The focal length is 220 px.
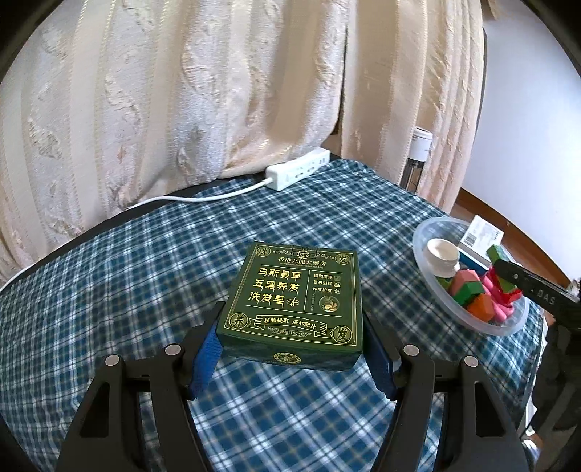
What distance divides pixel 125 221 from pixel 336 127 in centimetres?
55.7

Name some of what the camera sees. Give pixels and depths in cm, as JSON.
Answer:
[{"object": "blue plaid tablecloth", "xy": [109, 291], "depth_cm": 22.7}, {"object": "white power strip", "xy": [298, 171], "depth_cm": 43.6}, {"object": "white cup", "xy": [441, 252], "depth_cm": 25.8}]

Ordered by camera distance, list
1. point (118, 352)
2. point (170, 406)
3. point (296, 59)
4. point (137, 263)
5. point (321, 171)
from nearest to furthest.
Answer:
point (170, 406) < point (118, 352) < point (137, 263) < point (296, 59) < point (321, 171)

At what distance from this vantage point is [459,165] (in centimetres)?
104.6

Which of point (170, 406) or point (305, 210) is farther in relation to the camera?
point (305, 210)

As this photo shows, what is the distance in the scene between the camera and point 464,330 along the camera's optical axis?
195 millimetres

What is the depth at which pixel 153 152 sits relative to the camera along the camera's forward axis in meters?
0.308

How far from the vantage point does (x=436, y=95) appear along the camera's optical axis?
58.1cm

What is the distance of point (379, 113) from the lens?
498mm

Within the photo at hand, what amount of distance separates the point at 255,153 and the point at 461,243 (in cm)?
41.5

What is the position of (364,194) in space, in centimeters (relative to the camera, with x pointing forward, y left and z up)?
(42.1, -14.5, 10.4)

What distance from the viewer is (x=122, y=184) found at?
1.061ft

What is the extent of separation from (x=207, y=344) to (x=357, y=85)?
0.657m

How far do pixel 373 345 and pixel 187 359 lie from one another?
0.244 feet

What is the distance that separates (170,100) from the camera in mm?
248

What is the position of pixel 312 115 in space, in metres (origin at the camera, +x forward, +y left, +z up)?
(0.355, -0.038, 0.236)

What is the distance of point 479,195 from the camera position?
1.790m

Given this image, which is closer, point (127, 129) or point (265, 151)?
point (127, 129)
